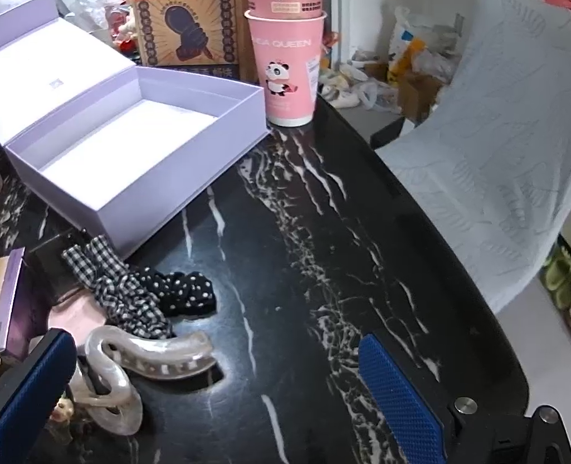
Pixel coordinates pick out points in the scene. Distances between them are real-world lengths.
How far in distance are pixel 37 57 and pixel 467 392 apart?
62.7cm

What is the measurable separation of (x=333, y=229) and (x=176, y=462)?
21.1 centimetres

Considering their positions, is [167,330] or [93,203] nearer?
[167,330]

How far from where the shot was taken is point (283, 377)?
0.204 meters

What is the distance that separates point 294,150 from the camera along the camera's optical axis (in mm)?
361

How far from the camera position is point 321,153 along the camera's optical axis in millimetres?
359

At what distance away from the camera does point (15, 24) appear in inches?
13.56

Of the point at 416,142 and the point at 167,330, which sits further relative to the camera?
the point at 416,142

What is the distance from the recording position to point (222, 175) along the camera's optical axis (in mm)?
332

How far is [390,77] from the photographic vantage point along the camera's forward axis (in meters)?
1.952

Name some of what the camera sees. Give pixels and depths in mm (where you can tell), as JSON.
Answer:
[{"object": "dotted scrunchie", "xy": [188, 289], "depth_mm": 220}, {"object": "pale blue cover", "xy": [520, 140]}]

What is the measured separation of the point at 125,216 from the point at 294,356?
0.163m

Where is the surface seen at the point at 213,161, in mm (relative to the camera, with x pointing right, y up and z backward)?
(-67, 67, -313)

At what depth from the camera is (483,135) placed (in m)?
0.662

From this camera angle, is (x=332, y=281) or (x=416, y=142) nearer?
(x=332, y=281)

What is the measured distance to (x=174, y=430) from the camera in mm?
176

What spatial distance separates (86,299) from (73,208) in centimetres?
9.0

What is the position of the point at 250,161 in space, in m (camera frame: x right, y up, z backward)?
(-0.035, 0.073, -0.347)
